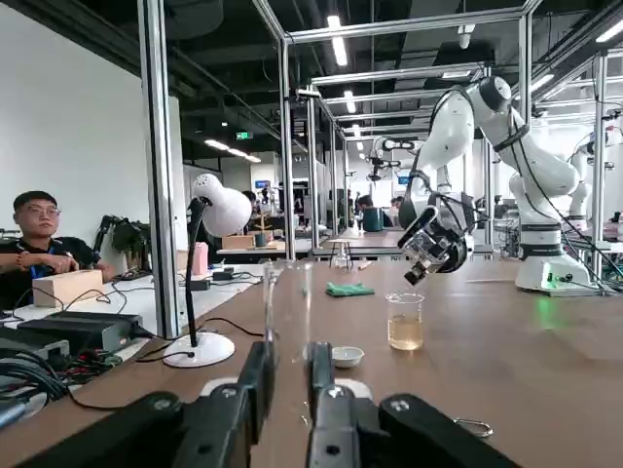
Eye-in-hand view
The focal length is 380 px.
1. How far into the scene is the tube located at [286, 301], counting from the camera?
13.9 cm.
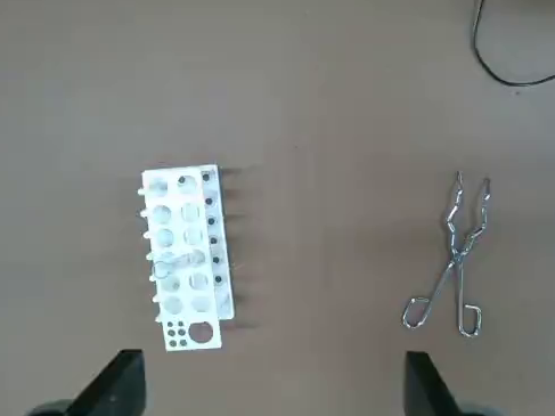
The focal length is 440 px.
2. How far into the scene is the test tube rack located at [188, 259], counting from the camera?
53.5 cm.
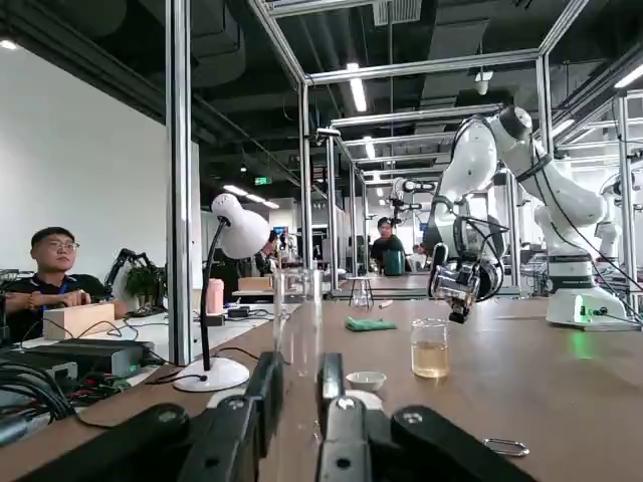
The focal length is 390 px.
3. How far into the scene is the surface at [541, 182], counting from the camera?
114.5 cm.
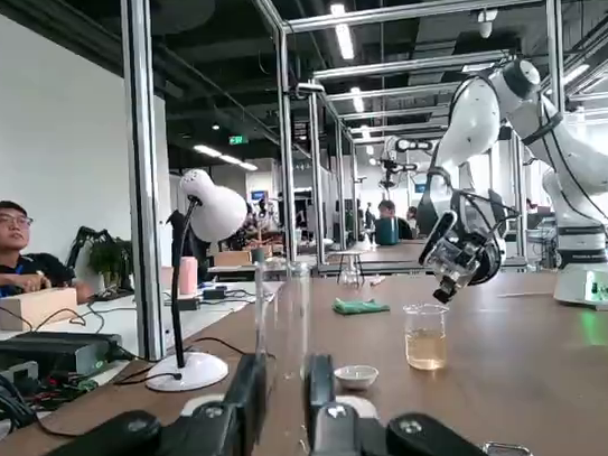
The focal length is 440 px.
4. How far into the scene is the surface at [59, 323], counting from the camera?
132.5 cm.
